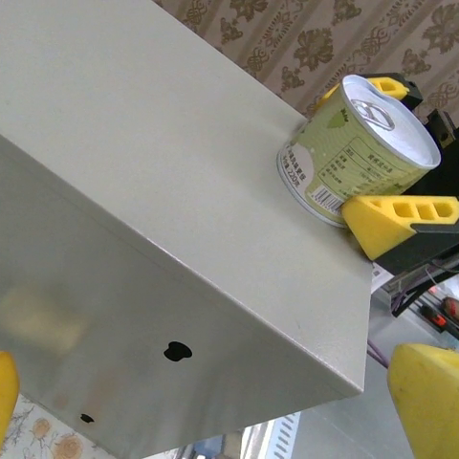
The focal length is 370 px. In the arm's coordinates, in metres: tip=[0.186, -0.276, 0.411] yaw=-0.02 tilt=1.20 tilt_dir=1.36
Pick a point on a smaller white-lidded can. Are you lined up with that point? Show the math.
Smaller white-lidded can: pixel (362, 145)
Where the gripper would land if lowered vertically: (140, 412)
Gap right in the picture ~ 0.094 m
Gap up in the picture ~ 0.131 m
Picture right, in the arm's axes = (cos(yaw), sin(yaw)) = (cos(-0.02), sin(-0.02)) = (1.000, -0.020)
Picture up, in the arm's axes = (-sin(yaw), cos(yaw)) = (0.020, 1.000)
Move = gap right * picture right + gap up * picture up = 0.094 * (1.000, -0.020) + 0.131 * (0.020, 1.000) = (0.097, 0.129) m
Target = tip + move = (0.186, -0.276) + (0.097, 0.129) = (0.283, -0.147) m
Distance to move = sqrt(0.097**2 + 0.129**2) = 0.161 m
Lined up (within 0.02 m)? 0.161 >= 0.02, so no
